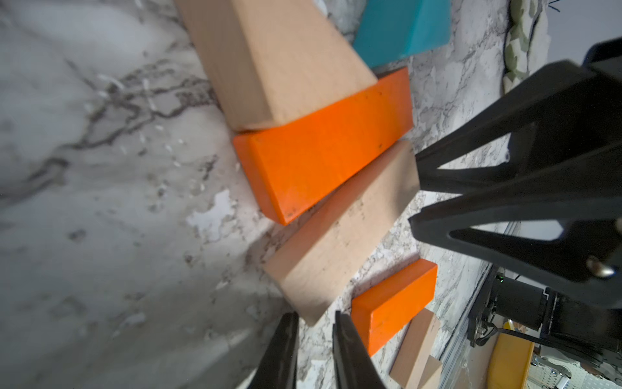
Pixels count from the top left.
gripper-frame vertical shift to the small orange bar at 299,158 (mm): up by 67
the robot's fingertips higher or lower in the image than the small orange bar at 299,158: lower
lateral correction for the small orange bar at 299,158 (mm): left by 5
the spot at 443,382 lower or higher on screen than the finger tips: lower
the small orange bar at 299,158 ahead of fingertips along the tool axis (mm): 6
